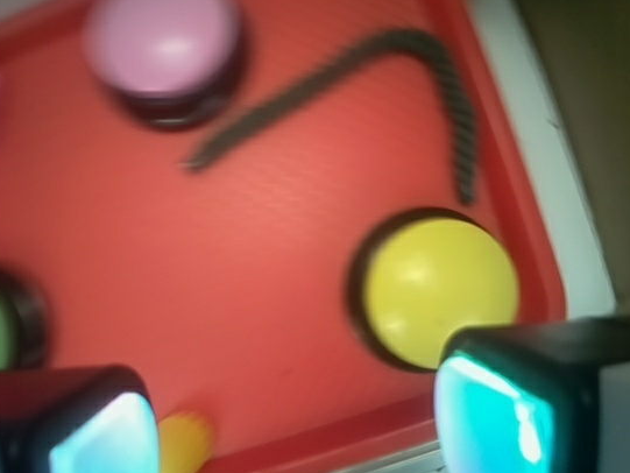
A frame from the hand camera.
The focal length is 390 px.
What's the distance from my viewpoint to the point at [518, 1]?
(1) 34 cm
(2) 23 cm
(3) 51 cm
2
What's the distance from my viewpoint to the point at [471, 29]?
(1) 35 cm
(2) 7 cm
(3) 12 cm
(4) 21 cm
4
What's the distance from my viewpoint to the point at [140, 155]?
(1) 21 cm
(2) 35 cm
1
What's the distance from my viewpoint to the point at [284, 385]?
(1) 5 cm
(2) 10 cm
(3) 42 cm
(4) 21 cm
4
What's the distance from my viewpoint to the point at [78, 104]?
(1) 21 cm
(2) 40 cm
(3) 12 cm
1
What's the distance from my viewpoint to the point at [66, 186]?
(1) 86 cm
(2) 43 cm
(3) 21 cm
3
